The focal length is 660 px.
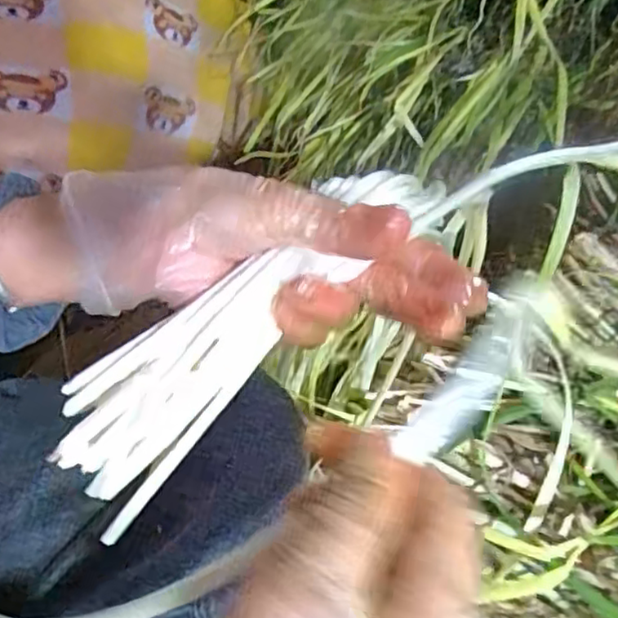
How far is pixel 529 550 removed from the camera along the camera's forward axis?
38.2 centimetres

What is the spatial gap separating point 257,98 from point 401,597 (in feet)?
2.851

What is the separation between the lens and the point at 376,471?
18.8 centimetres

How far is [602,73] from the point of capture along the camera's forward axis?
2.293 feet

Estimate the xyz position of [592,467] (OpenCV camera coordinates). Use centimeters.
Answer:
(15.9, 8.9, 41.8)

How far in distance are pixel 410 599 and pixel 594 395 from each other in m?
0.303

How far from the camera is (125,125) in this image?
2.680 feet

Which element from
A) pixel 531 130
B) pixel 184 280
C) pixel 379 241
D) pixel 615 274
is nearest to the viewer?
pixel 379 241

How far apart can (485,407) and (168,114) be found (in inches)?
23.08

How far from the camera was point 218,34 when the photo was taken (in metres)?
0.869

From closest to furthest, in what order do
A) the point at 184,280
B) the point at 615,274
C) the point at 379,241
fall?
1. the point at 379,241
2. the point at 184,280
3. the point at 615,274

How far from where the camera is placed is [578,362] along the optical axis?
1.437ft

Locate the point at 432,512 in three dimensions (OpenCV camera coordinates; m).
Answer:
(0.030, 0.052, 0.183)

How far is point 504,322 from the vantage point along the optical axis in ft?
1.507

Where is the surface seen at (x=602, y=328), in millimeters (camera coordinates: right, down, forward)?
(187, 10, 466)

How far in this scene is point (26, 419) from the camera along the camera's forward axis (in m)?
0.356

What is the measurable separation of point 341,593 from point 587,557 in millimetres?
293

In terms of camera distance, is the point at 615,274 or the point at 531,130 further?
the point at 531,130

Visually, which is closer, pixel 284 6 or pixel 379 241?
pixel 379 241

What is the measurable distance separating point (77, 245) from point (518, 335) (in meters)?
0.301

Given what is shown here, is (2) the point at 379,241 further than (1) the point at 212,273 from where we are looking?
No

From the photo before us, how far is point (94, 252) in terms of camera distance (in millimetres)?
267

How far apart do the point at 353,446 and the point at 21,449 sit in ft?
0.745
